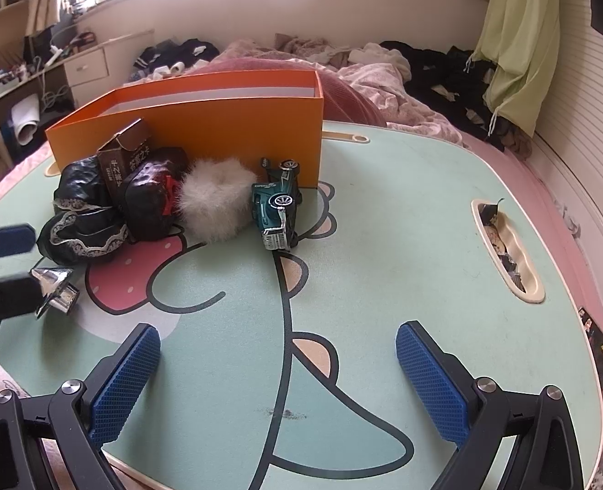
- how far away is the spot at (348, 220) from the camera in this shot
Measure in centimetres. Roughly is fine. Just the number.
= 18
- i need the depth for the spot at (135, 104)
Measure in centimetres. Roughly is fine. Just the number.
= 26
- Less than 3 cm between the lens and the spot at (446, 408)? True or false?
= False.
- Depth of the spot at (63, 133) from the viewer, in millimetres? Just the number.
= 157
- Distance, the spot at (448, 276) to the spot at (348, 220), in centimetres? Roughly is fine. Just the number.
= 7
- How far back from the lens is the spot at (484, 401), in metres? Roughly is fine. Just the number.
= 0.06
